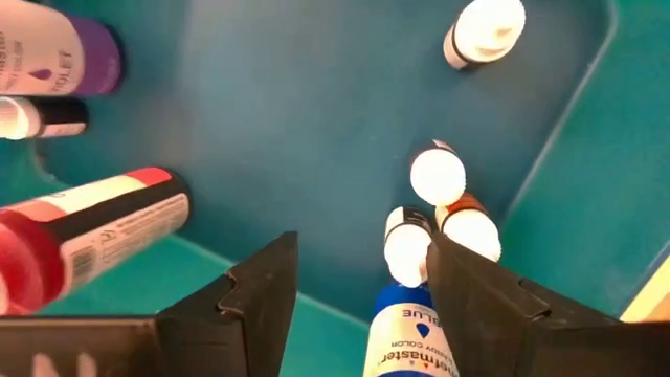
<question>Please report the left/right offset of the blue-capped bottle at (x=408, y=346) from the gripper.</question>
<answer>right: 0.013 m</answer>
